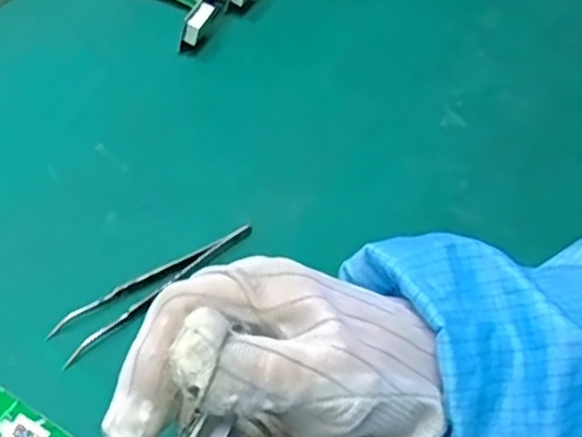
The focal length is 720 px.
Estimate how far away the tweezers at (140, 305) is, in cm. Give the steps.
Opposite edges: (63, 368), (252, 229)
Physical size across the line of sight ≈ 12.1 cm
Apparent size = √((252 - 63)² + (368 - 229)²) = 235 px
Depth = focal length × physical size / apparent size = 720 × 12.1 / 235 = 37.1 cm
